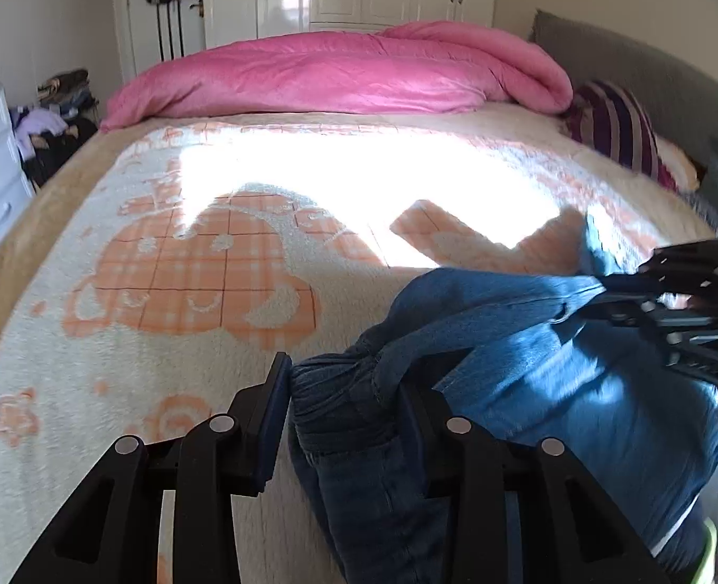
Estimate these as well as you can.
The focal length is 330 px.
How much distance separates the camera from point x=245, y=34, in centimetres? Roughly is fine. 176 centimetres.
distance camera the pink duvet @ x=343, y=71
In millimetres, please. 627 millimetres.
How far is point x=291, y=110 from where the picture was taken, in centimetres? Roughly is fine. 64 centimetres.
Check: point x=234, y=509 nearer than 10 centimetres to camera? No.
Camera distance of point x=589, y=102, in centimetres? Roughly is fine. 84 centimetres.
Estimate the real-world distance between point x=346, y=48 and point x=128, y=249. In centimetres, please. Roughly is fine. 96 centimetres.
